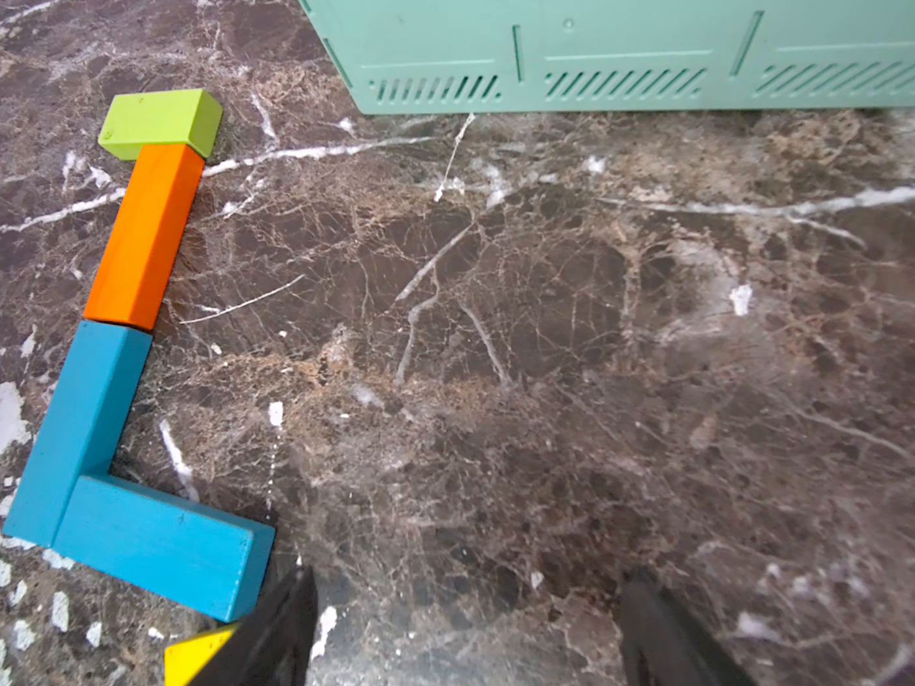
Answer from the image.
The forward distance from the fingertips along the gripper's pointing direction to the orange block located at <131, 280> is 13.3 cm.
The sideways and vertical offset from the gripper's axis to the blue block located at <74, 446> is 16.9 cm left and 3.4 cm down.
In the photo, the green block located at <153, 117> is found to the left of the gripper.
